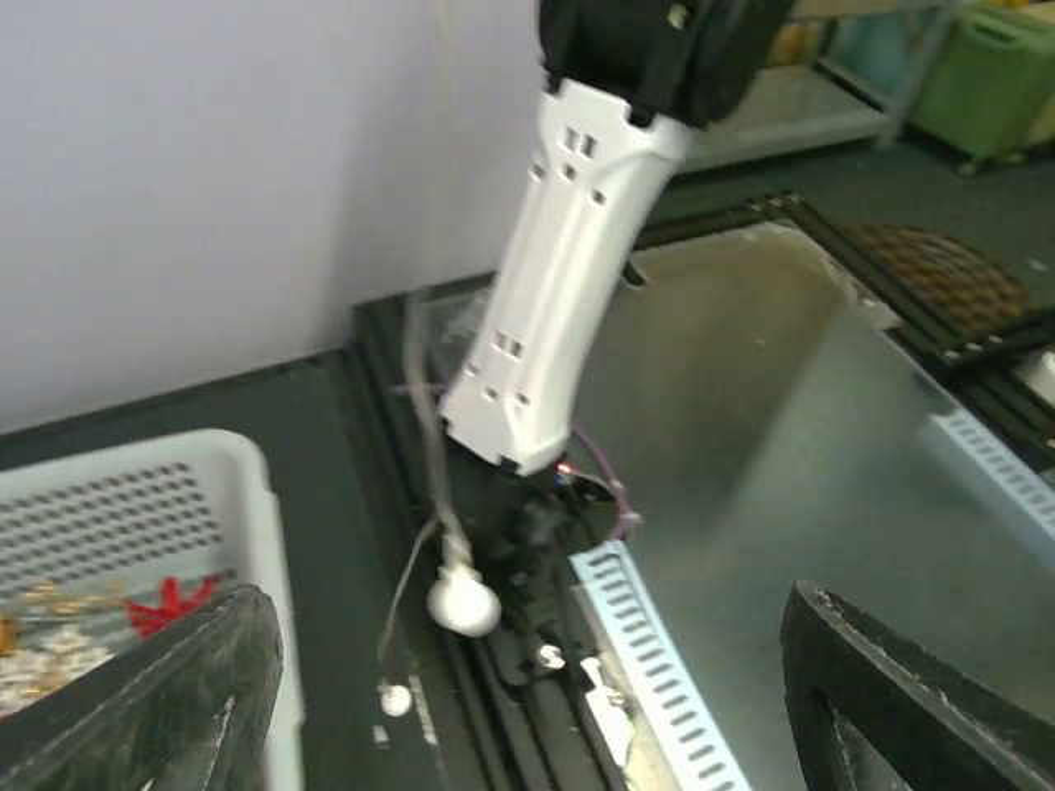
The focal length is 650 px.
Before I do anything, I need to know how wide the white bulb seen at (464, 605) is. 5 cm
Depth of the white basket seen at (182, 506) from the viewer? 44 cm
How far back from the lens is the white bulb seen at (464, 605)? 43 cm
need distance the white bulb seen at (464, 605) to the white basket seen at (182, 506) 21 cm
